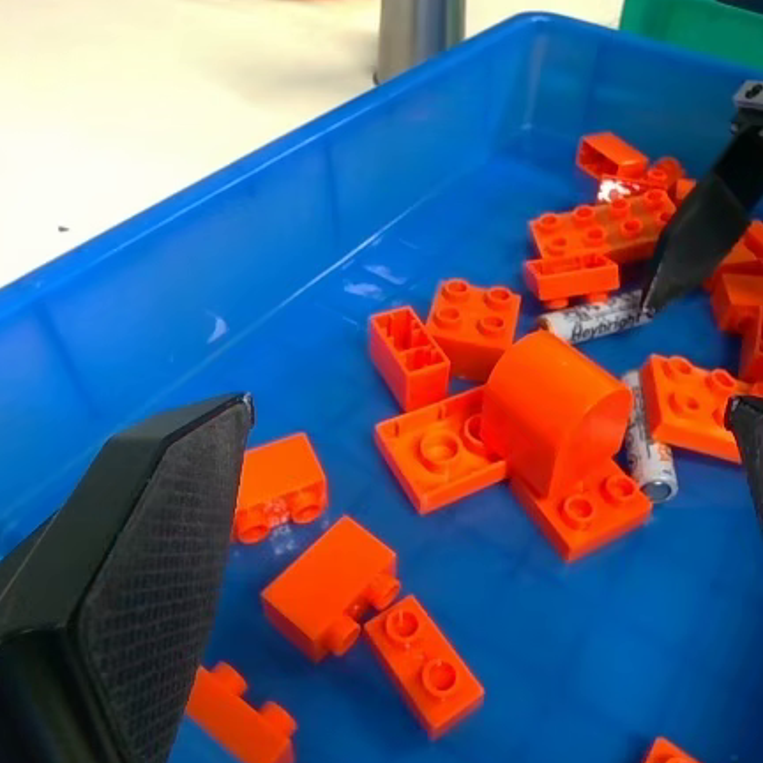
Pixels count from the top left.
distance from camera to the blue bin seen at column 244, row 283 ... 24 centimetres
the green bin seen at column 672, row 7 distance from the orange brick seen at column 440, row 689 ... 35 centimetres
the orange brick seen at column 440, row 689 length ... 3 centimetres
